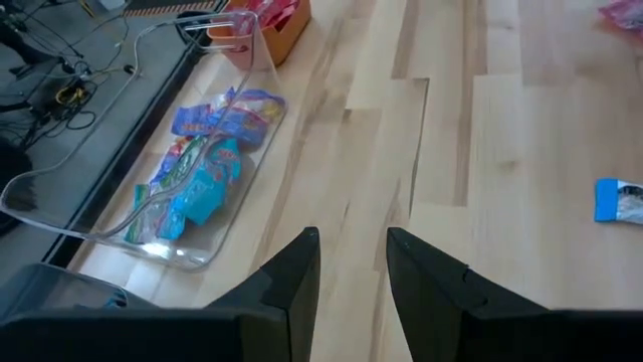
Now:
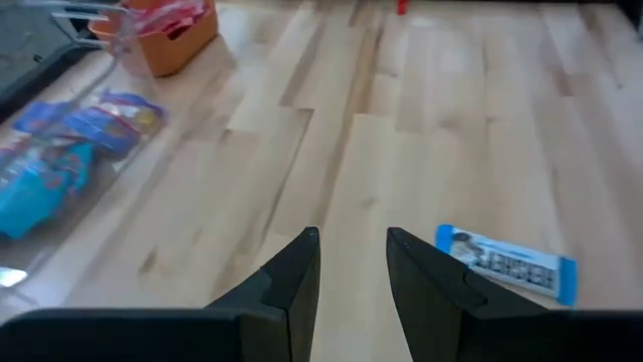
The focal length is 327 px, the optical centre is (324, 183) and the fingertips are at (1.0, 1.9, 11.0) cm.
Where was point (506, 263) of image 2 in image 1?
out of view
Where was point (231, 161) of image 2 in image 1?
[359, 139]
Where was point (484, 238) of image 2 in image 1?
out of view
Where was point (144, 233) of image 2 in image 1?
[298, 212]
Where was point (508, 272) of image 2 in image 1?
out of view
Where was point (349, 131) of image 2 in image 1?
[472, 94]
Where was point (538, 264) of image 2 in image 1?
out of view
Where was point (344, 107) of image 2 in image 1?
[461, 70]
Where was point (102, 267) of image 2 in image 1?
[271, 244]
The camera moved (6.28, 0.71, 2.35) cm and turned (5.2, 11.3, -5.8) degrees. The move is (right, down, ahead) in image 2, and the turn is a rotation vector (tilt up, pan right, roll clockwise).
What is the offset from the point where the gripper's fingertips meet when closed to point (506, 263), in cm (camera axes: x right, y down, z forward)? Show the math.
In image 1: out of view, so can't triangulate
Depth ≈ 22.1 cm
Right of the camera ≈ 12.5 cm
Down from the camera ≈ 5.4 cm
From the fingertips = (right, down, depth) - fingertips = (12.5, 5.4, 22.1) - (1.0, 1.9, 11.0) = (11.5, 3.5, 11.1) cm
Would closing now pinch that exact spot? no
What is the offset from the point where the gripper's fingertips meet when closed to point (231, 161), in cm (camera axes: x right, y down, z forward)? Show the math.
In image 1: (359, 139)
Lens distortion: small
Corrected for the turn = (359, 139) rotated by (-5.2, -11.3, 5.8) degrees = (297, 170)
Parallax in x = 297 - 231 = 66 px
Pixels from centre = 297 - 324 = -27 px
Depth = (focal length × move right - pixels from centre × move ahead) / parallax = (327 × 6.28 - (-27) × 2.35) / 66 = (2053.56 - (-63.45)) / 66 = 2117.01 / 66 = 32.1 cm
Right of the camera = (x - centre x) × depth / focal length = (231 - 324) × 32.1 / 327 = -9.1 cm
Down from the camera = (y - centre y) × depth / focal length = (161 - 183) × 32.1 / 327 = -2.2 cm
From the fingertips = (right, down, depth) - fingertips = (-9.1, -2.2, 32.1) - (1.0, 1.9, 11.0) = (-10.1, -4.1, 21.1) cm
Would closing now pinch that exact spot? no
